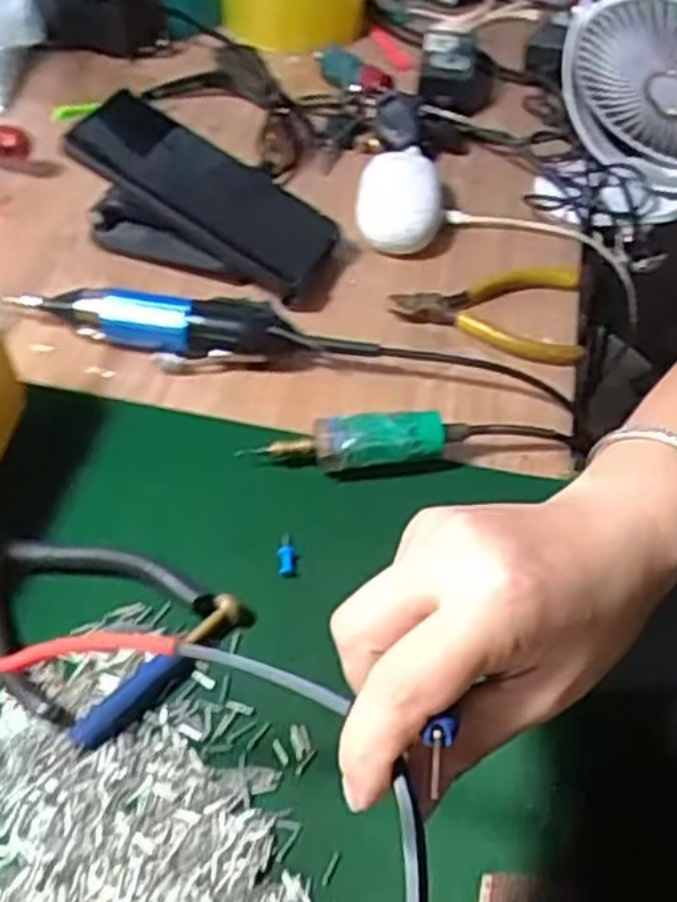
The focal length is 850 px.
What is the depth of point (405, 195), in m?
0.574
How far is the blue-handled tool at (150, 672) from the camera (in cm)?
36.3
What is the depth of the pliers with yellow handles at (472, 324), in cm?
53.8
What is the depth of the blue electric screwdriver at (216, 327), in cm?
49.8
